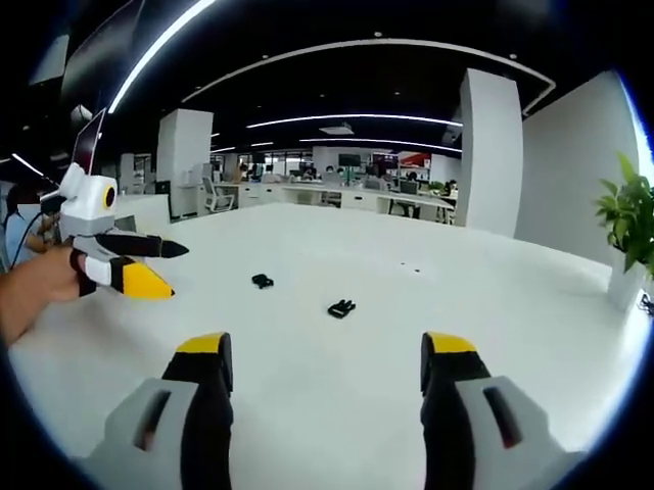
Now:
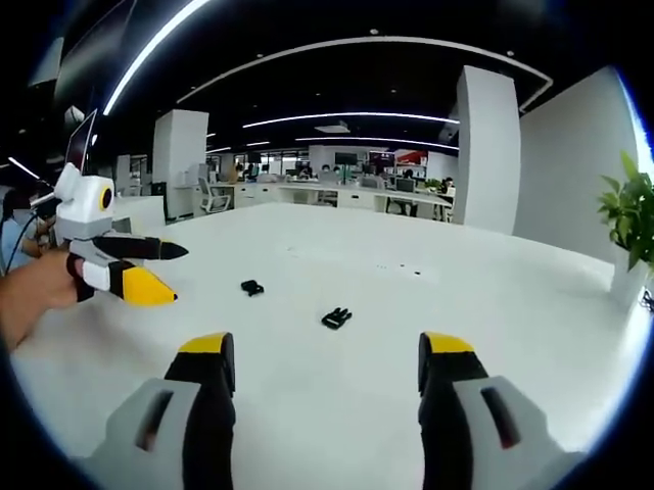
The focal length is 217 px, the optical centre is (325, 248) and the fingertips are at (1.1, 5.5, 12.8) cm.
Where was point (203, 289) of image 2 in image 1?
[206, 285]
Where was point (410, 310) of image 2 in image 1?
[410, 307]
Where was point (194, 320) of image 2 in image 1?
[194, 316]
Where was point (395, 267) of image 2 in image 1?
[397, 265]
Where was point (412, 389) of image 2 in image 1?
[414, 389]
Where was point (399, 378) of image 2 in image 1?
[400, 375]
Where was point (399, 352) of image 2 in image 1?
[400, 348]
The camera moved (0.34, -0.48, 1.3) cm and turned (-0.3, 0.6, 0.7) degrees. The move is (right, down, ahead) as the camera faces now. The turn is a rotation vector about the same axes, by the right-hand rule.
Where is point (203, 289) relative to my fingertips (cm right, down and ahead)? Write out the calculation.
Match in image 1: (206, 285)
Lens distortion: too large to triangulate
Depth ≈ 26.9 cm
Right of the camera ≈ -17.2 cm
Down from the camera ≈ 5.9 cm
From the fingertips = (right, down, depth) - fingertips = (-17.2, 5.9, 26.9) - (1.1, 5.5, 12.8) = (-18.3, 0.4, 14.1) cm
Would closing now pinch that exact spot? no
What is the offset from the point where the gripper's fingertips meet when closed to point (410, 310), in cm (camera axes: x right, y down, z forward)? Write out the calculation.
Match in image 1: (410, 307)
Lens distortion: small
With the camera's turn undone = (410, 307) rotated by (0.3, -0.6, -0.7) degrees = (408, 305)
Parallax in y = 305 - 310 = -5 px, too small to triangulate
Depth ≈ 24.5 cm
Right of the camera ≈ 10.4 cm
Down from the camera ≈ 7.7 cm
From the fingertips = (right, down, depth) - fingertips = (10.4, 7.7, 24.5) - (1.1, 5.5, 12.8) = (9.3, 2.2, 11.7) cm
Would closing now pinch that exact spot? no
